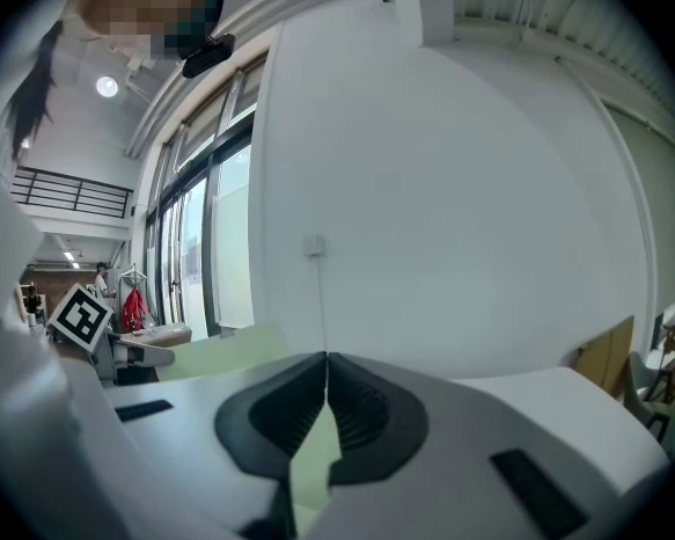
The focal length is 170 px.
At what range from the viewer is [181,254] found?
1.746 metres

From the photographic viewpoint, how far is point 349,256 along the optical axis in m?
0.661

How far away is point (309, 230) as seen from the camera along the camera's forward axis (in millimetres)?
724

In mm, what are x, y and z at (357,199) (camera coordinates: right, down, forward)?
(78, -274, 652)

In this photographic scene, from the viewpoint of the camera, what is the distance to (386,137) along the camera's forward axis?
61.0cm

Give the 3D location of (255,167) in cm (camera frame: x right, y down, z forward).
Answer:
(-45.9, -57.7, 83.6)

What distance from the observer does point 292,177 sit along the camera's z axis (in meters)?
0.762

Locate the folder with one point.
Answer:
(315,457)

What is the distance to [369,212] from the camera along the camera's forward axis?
2.084 ft

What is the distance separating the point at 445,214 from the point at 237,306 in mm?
1556

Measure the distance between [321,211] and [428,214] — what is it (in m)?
0.419

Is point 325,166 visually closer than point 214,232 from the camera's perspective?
Yes

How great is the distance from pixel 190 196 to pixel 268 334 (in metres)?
2.437

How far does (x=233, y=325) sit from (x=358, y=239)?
1391 millimetres

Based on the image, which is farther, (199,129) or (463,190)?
(199,129)

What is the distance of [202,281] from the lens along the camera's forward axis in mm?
1420

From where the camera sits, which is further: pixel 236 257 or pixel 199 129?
pixel 199 129

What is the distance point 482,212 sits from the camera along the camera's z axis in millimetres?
493
